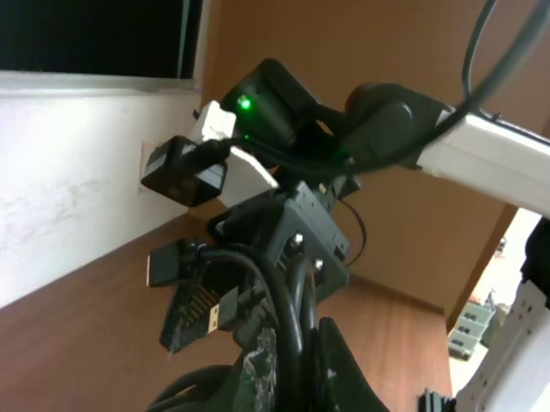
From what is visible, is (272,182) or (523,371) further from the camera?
(523,371)

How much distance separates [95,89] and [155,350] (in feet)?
1.622

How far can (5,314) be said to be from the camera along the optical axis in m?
0.678

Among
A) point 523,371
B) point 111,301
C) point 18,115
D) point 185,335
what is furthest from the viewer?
point 111,301

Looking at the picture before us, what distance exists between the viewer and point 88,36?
73.2 centimetres

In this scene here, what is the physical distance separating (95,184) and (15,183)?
16.9 centimetres

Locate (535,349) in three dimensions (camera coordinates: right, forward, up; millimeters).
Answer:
(265, 355, -147)

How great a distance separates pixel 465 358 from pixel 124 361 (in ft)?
6.609

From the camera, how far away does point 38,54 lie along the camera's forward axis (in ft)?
2.147

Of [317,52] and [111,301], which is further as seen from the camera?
[317,52]

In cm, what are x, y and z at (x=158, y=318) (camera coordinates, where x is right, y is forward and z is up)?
(-22.3, 73.8, -21.9)

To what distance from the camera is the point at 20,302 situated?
70.6 cm

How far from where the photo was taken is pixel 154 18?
0.866 metres

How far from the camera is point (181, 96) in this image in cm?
97.1

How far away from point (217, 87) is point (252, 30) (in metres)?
0.180

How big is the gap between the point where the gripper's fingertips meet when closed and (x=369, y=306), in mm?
881

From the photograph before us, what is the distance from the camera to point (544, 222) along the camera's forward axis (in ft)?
1.190

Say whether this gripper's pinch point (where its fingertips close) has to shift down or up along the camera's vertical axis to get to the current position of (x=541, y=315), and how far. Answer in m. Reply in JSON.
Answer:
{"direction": "down", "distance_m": 0.074}

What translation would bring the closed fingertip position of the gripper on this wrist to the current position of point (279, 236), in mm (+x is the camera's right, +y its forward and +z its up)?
(-4, 114, 17)

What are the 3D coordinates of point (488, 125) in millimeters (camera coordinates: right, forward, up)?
(174, 289, 66)

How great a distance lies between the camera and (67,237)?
2.533ft

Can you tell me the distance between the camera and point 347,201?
996 millimetres

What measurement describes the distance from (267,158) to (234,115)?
48 millimetres

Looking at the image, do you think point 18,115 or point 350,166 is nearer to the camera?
point 350,166

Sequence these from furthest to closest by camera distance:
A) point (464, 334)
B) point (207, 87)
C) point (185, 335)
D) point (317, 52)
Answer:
point (464, 334) > point (207, 87) > point (317, 52) > point (185, 335)

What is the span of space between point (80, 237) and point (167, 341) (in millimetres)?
652

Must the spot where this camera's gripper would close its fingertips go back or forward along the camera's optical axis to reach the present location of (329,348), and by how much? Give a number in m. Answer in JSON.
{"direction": "back", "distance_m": 0.020}
